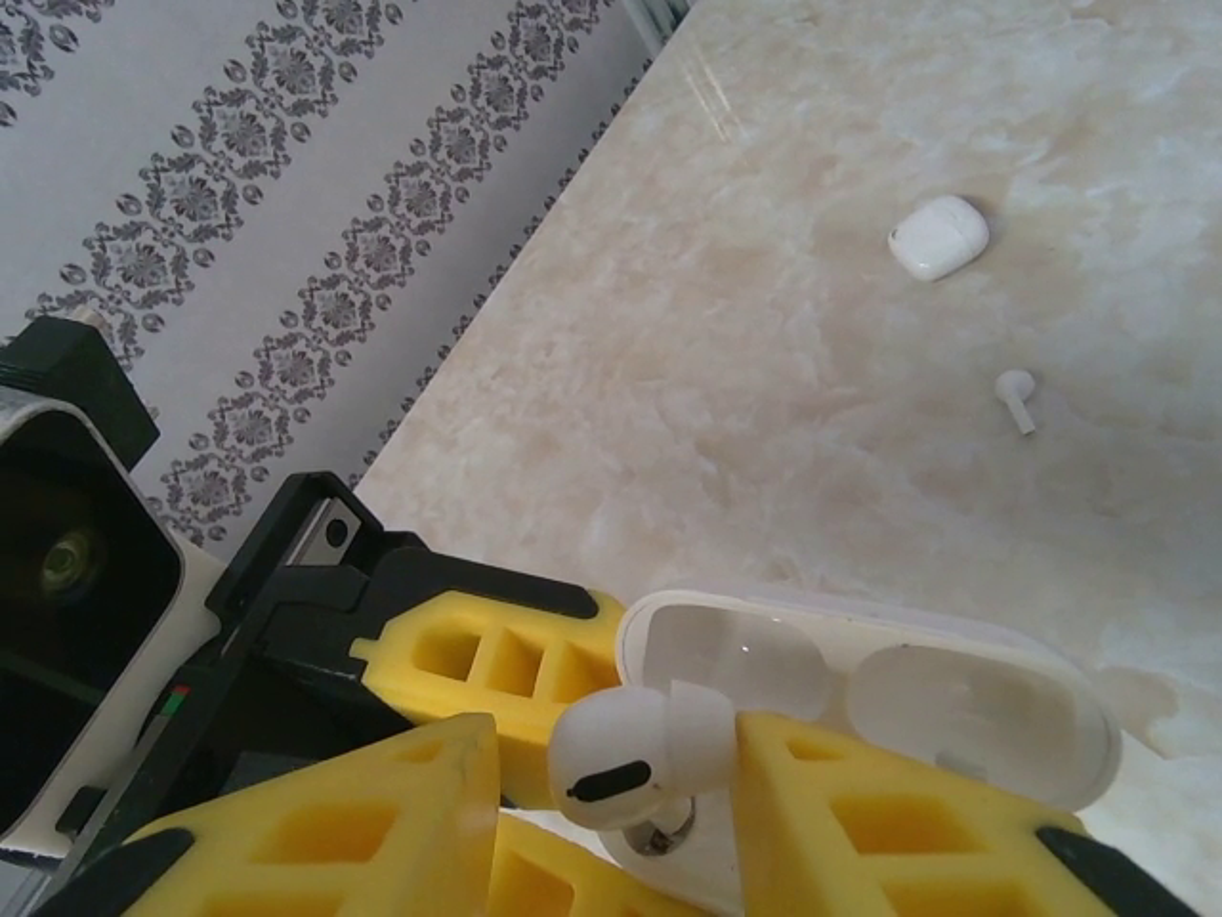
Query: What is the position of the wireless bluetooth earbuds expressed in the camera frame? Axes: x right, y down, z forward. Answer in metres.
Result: (0.003, 0.031, 0.081)
